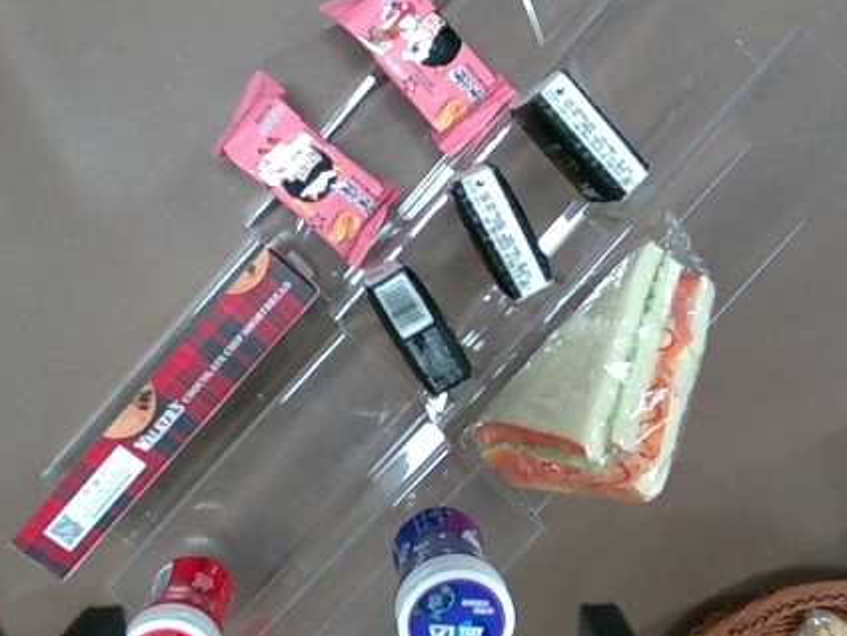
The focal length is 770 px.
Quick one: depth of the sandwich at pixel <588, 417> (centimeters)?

32.5cm

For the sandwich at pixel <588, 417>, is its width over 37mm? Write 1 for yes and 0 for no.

1

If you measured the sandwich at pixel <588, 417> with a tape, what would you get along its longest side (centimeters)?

14.2cm

